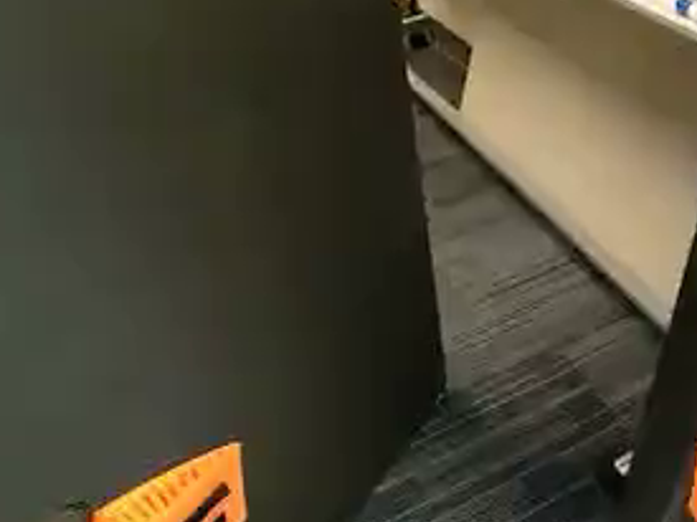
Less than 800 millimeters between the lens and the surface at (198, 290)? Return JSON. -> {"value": true}
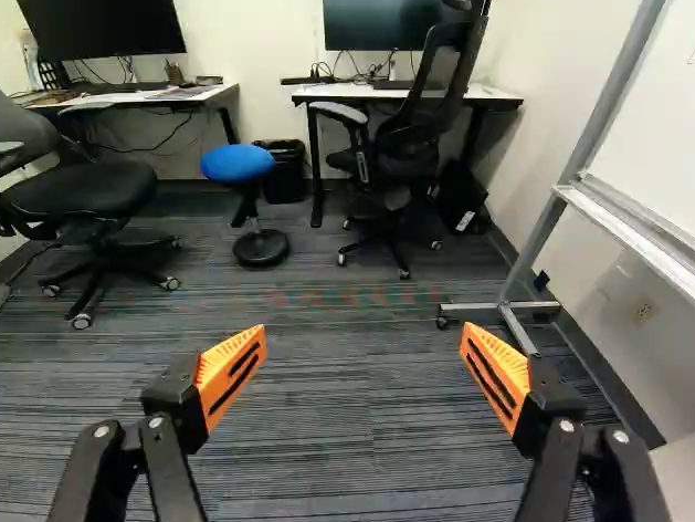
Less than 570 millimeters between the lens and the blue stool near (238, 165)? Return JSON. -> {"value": false}
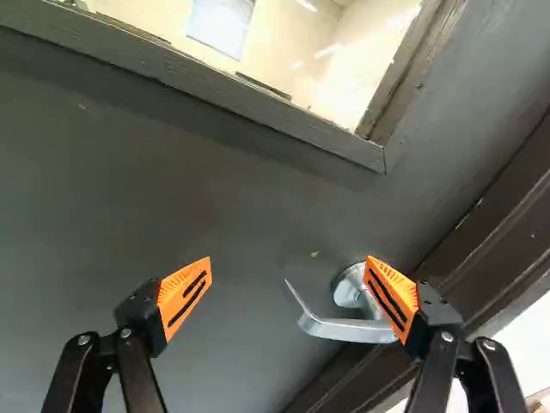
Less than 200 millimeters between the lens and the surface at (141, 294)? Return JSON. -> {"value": true}
